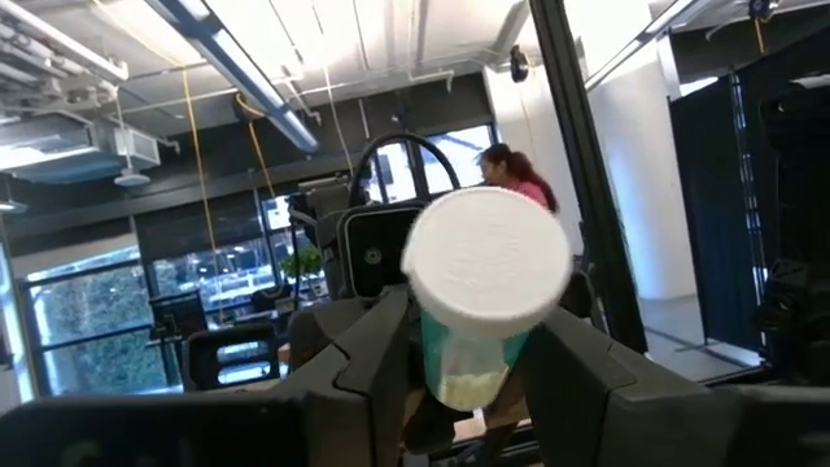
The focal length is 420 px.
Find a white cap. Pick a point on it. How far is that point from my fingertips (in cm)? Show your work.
Where the fingertips would meet: at (458, 310), depth ~ 11.0 cm
White cap: at (488, 261), depth ~ 6.1 cm
Ahead = object depth - fingertip depth = 6.1 - 11.0 = -4.9 cm
Right of the fingertips ~ 0.0 cm
Down from the fingertips ~ -1.6 cm
Straight-line distance = sqrt(ahead**2 + right**2 + down**2) = sqrt((-4.9)**2 + 0.0**2 + (-1.6)**2) = 5.2 cm
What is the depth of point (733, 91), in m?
2.697
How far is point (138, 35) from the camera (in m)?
2.918
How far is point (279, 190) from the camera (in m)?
4.386
